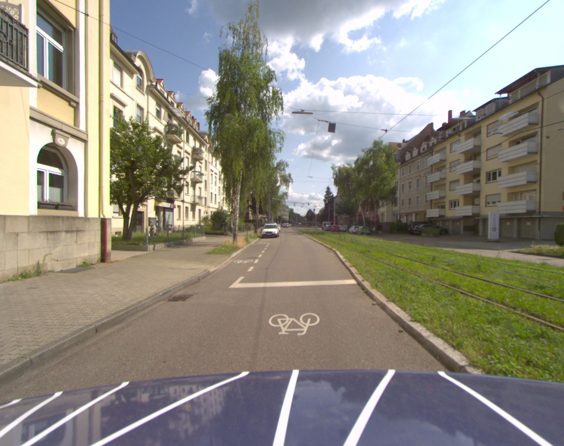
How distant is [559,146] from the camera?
25.4 metres

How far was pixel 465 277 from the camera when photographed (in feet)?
27.1

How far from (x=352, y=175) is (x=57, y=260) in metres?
48.0

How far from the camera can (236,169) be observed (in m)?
16.9

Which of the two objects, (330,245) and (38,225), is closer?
(38,225)

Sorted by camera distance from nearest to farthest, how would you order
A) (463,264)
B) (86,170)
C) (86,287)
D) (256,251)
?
(86,287) → (86,170) → (463,264) → (256,251)

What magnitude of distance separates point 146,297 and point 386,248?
46.6 feet

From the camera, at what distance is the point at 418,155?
2101 inches

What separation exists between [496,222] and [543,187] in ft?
19.3

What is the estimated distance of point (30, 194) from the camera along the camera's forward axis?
7.55 metres

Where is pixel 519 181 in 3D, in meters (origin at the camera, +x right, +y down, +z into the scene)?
(23.84, -4.13, 27.19)

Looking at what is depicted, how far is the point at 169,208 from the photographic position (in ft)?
100

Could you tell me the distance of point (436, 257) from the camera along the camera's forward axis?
515 inches

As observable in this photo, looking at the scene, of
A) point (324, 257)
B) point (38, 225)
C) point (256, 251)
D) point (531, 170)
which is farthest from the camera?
point (531, 170)

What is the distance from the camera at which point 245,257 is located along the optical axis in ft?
46.8

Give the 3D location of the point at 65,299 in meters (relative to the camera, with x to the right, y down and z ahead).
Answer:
(-4.41, 1.57, 6.02)

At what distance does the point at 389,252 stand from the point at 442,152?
34.8 m

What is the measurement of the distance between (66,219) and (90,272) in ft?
5.63

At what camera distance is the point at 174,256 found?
42.8 feet

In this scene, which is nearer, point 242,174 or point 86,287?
point 86,287

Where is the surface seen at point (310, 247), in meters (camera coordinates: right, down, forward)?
(1.94, 1.59, 18.43)

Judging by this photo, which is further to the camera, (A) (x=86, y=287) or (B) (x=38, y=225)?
(B) (x=38, y=225)

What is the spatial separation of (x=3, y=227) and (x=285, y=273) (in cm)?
711
